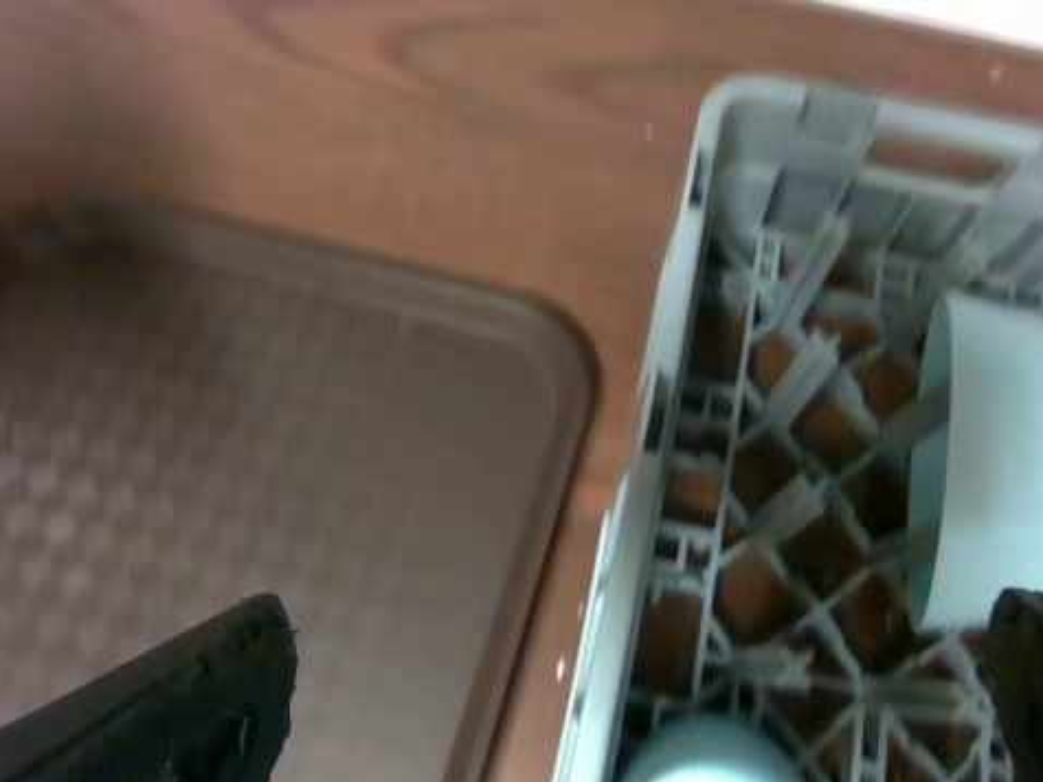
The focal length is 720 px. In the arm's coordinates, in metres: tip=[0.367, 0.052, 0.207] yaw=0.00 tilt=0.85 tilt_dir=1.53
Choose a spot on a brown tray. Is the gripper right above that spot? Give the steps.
Brown tray: pixel (247, 414)
Going straight down, the gripper lands at: (607, 683)
Offset right in the picture ≈ -0.164 m
Offset up in the picture ≈ 0.114 m
Picture right, in the arm's axes = (cos(yaw), sin(yaw)) = (cos(0.00), sin(0.00)) = (1.000, 0.000)
Picture up, in the arm's axes = (-sin(yaw), cos(yaw)) = (0.000, 1.000)
Move = offset right × picture right + offset up × picture up = -0.164 × (1.000, 0.000) + 0.114 × (0.000, 1.000) = (-0.164, 0.114) m
Target = tip + move = (0.367, 0.052) + (-0.164, 0.114) = (0.203, 0.166) m
Distance to move = √((-0.164)² + 0.114²) = 0.200 m
Lined up (within 0.02 m)? 0.200 ≥ 0.02, so no
